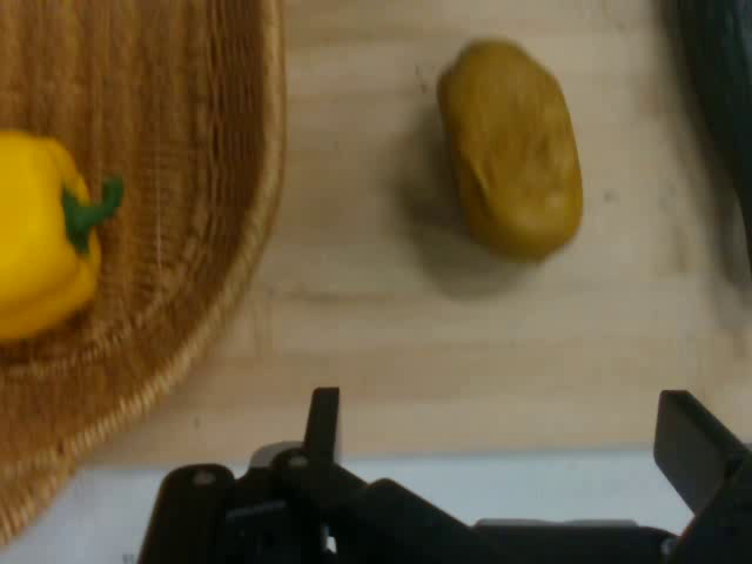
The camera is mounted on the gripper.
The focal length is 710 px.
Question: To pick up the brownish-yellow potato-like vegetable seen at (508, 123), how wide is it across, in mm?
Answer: ~47 mm

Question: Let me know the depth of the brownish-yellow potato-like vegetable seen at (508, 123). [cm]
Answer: ~27.6 cm

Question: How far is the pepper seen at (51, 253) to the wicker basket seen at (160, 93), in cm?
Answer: ~10.7 cm

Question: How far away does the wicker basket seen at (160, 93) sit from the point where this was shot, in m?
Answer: ~0.338 m

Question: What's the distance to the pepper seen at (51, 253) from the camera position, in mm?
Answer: ~268 mm

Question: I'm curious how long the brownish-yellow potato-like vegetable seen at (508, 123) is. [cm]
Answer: ~8.9 cm

